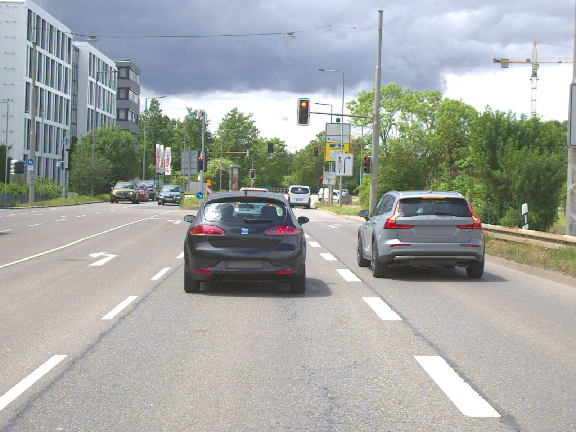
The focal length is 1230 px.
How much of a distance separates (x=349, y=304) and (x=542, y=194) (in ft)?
43.8

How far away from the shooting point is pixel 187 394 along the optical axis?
916cm

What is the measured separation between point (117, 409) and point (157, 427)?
0.74 meters

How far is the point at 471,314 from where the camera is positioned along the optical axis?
1519 cm

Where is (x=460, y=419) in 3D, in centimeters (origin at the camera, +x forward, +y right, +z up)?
(821, 115, -135)

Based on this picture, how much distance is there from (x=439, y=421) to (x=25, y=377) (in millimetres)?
3534

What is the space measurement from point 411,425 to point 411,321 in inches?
251

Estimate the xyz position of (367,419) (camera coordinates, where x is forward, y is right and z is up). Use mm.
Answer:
(8232, 528, -1349)

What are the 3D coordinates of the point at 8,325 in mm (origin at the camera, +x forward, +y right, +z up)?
(13578, -3064, -1190)

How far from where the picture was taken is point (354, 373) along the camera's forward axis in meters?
10.4

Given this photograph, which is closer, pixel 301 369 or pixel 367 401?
pixel 367 401

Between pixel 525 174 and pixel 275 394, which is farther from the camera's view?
pixel 525 174

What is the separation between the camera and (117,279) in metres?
20.1

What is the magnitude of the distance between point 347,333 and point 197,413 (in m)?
4.83

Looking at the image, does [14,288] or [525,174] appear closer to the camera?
[14,288]

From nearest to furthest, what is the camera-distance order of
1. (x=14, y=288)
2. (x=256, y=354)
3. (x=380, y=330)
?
(x=256, y=354)
(x=380, y=330)
(x=14, y=288)

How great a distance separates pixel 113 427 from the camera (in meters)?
7.97

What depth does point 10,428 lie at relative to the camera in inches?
308

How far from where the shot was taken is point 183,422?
26.3ft

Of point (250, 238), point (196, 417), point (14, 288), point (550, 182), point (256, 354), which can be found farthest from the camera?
point (550, 182)

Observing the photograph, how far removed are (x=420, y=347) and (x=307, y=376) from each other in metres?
2.04

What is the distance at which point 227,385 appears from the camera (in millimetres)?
9586

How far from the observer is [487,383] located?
32.1 feet
